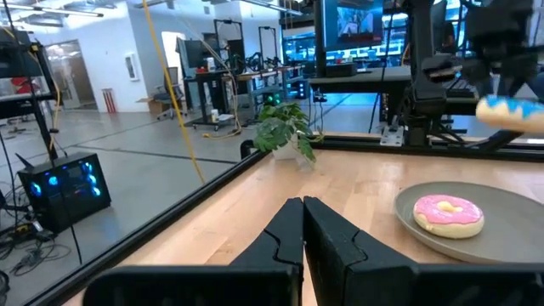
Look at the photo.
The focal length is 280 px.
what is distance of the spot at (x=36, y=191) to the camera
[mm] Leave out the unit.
2090
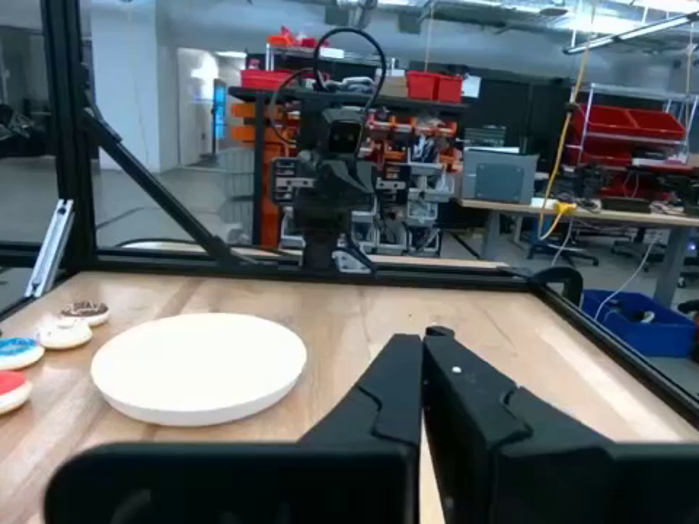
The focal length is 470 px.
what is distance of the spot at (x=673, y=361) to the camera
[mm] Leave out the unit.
2259
